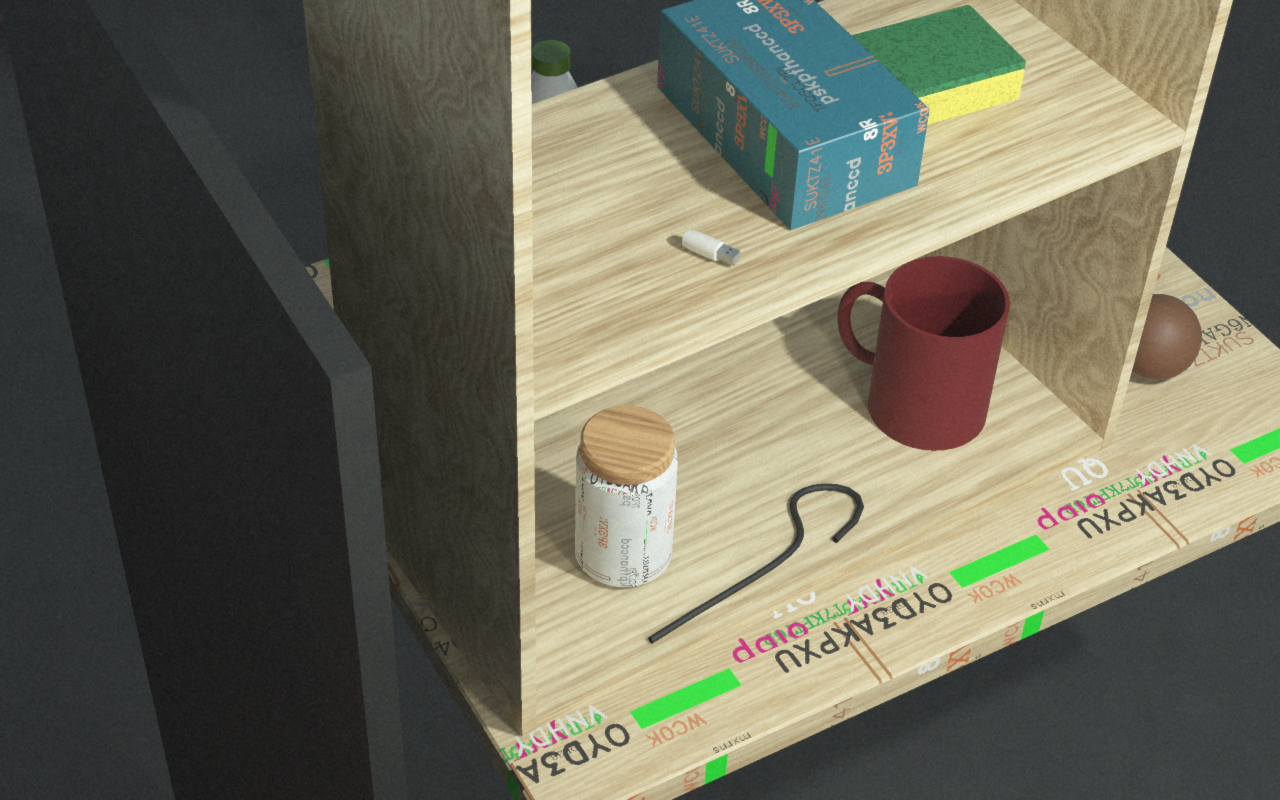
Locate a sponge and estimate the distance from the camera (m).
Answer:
[949,61], 1.355 m

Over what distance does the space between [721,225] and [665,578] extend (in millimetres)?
292

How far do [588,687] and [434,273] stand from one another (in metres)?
0.339

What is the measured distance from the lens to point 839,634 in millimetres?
1441

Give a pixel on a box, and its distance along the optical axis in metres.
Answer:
(792, 104), 1.267 metres

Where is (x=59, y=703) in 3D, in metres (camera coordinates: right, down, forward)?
(-0.623, 0.326, 2.242)

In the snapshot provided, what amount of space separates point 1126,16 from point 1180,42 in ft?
0.162

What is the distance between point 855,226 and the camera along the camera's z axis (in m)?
1.283

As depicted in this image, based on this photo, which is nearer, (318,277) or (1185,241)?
(318,277)

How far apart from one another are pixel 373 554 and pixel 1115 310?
0.670 metres

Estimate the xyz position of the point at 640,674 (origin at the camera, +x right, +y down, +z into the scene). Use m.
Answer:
(0.000, 0.185, 1.405)

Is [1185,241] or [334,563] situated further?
[1185,241]

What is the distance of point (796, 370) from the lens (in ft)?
5.273

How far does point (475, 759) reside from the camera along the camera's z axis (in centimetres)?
220.7

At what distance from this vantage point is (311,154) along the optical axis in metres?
2.922

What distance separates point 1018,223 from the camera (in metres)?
1.555

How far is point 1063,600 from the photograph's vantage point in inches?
57.89

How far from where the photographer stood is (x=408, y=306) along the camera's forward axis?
124.7cm

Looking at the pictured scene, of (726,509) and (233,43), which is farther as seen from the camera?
(233,43)
